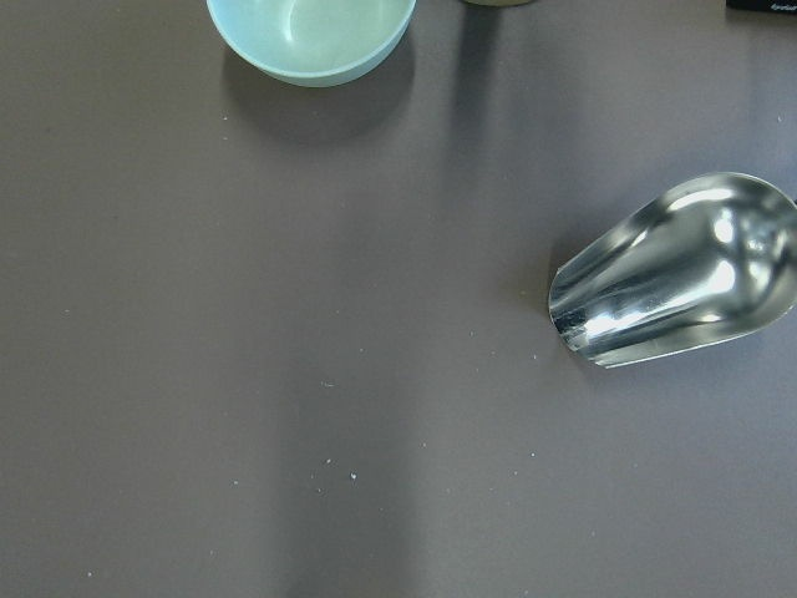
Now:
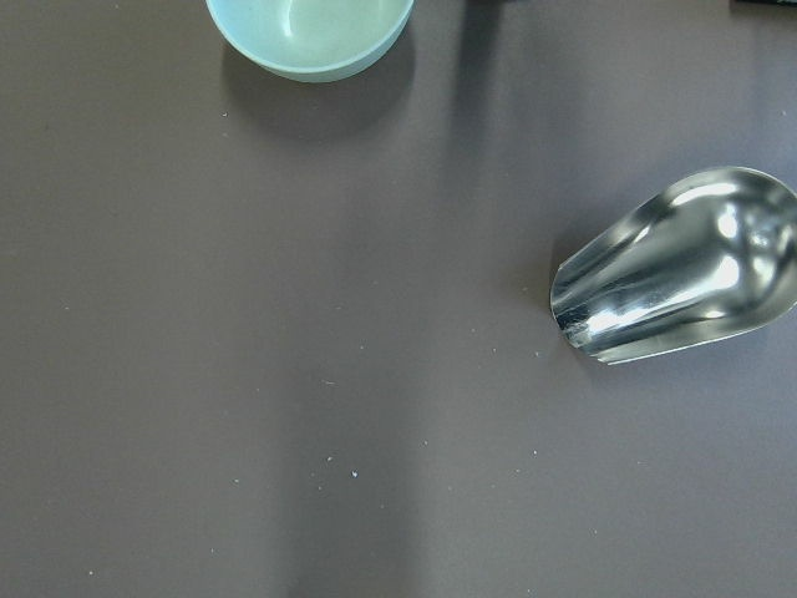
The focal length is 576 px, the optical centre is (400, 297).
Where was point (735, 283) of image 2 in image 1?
[731, 287]
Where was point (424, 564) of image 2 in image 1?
[422, 566]
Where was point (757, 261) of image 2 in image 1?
[753, 265]
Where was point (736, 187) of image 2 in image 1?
[732, 193]
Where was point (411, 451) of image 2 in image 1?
[410, 453]
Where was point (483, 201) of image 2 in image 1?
[482, 205]
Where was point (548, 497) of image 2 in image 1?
[546, 500]
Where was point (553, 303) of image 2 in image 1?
[551, 306]
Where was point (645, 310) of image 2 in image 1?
[642, 314]
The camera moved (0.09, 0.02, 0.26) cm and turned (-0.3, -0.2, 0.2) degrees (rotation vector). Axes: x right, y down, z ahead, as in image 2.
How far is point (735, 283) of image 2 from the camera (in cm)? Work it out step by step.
Same point in image 1: (731, 287)
Lens distortion: small
With the camera's turn undone = (731, 287) rotated by (0.3, 0.2, -0.2) degrees = (734, 283)
Disparity in x = 734 - 735 = -1 px, too small to triangulate
Estimated depth ≈ 34.7 cm
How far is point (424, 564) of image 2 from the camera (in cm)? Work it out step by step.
Same point in image 1: (422, 566)
Lens distortion: small
With the camera's turn undone = (422, 566) rotated by (0.3, 0.2, -0.2) degrees = (425, 562)
Disparity in y = 562 - 564 = -2 px, too small to triangulate
Estimated depth ≈ 37.2 cm
